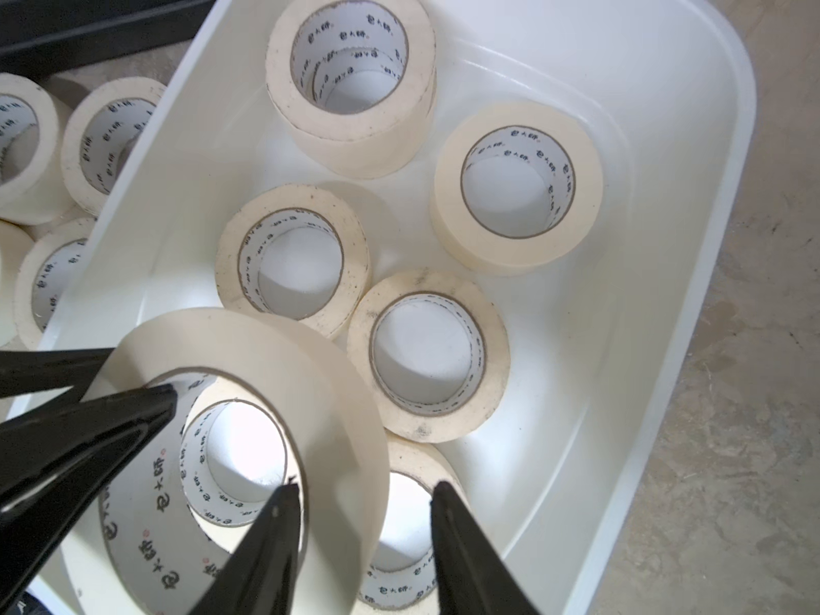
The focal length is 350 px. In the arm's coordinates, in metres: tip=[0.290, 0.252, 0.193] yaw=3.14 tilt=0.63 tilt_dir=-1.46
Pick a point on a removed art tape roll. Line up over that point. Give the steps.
Removed art tape roll: pixel (522, 131)
Where the gripper would land: (364, 498)
Offset right in the image ≈ 0.106 m
Offset up in the image ≈ 0.197 m
Image right, in the arm's axes = (cos(yaw), sin(yaw)) = (cos(3.14), sin(3.14)) = (-1.000, 0.002)
Image up, in the arm's axes = (-sin(yaw), cos(yaw)) = (-0.002, -1.000)
Move = offset right × image right + offset up × image up = 0.106 × (-1.000, 0.002) + 0.197 × (-0.002, -1.000) = (-0.106, -0.197) m
New position = tip + move = (0.290, 0.252) + (-0.106, -0.197) = (0.184, 0.055) m
Distance to move = √((-0.106)² + (-0.197)²) = 0.224 m
Lined up already (within 0.02 m)? 0.224 ≥ 0.02, so no
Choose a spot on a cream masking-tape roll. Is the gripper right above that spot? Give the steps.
Cream masking-tape roll: pixel (108, 120)
Where the gripper would land: (364, 498)
Offset right in the image ≈ -0.234 m
Offset up in the image ≈ 0.230 m
Image right, in the arm's axes = (cos(yaw), sin(yaw)) = (cos(3.14), sin(3.14)) = (-1.000, 0.002)
Image up, in the arm's axes = (-sin(yaw), cos(yaw)) = (-0.002, -1.000)
Move = offset right × image right + offset up × image up = -0.234 × (-1.000, 0.002) + 0.230 × (-0.002, -1.000) = (0.234, -0.230) m
New position = tip + move = (0.290, 0.252) + (0.234, -0.230) = (0.524, 0.022) m
Distance to move = √(0.234² + (-0.230)²) = 0.328 m
Lined up (within 0.02 m)? 0.328 ≥ 0.02, so no
